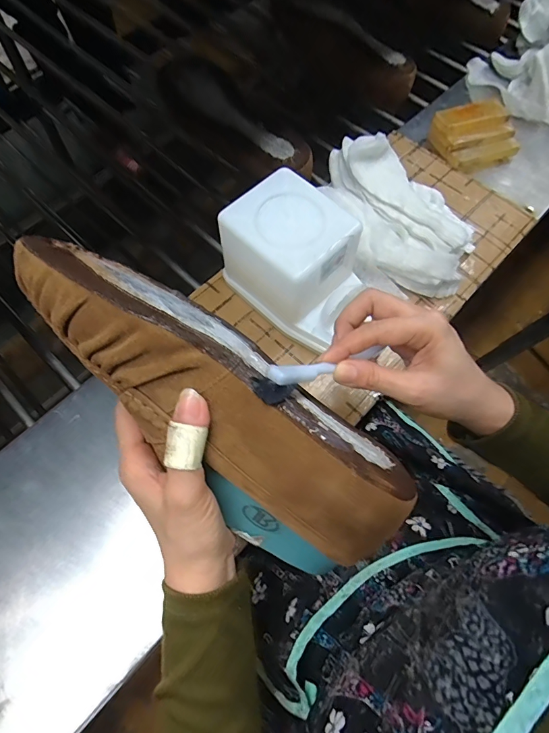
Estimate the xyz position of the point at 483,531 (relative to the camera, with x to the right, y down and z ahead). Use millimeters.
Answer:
(197, 156, 374)

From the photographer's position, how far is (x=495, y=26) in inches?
28.04

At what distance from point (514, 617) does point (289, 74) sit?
2.706ft

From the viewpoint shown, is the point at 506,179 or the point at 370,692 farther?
the point at 506,179

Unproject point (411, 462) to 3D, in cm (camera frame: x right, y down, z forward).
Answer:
(15.9, 11.1, 45.8)

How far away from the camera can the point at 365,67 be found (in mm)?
640

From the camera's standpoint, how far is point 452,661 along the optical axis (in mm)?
172

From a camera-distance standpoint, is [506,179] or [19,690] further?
[506,179]

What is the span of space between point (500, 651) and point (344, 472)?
0.333 ft

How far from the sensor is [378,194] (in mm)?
475

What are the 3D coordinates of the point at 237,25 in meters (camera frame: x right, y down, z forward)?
(-0.069, -0.632, 0.733)

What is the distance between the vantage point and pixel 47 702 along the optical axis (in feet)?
1.042

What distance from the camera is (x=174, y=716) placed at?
226 millimetres

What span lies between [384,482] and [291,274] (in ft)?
0.661

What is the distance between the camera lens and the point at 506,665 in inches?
6.65

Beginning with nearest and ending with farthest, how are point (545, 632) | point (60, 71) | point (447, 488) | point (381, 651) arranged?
point (545, 632)
point (381, 651)
point (447, 488)
point (60, 71)

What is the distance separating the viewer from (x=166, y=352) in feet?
0.708

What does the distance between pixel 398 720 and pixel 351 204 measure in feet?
1.465

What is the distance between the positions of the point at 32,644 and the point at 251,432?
292 millimetres

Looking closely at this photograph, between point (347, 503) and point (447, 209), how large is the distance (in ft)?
1.395

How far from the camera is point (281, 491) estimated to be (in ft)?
0.749

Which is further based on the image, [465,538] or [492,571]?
[465,538]

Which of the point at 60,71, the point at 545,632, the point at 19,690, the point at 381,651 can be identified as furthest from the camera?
the point at 60,71
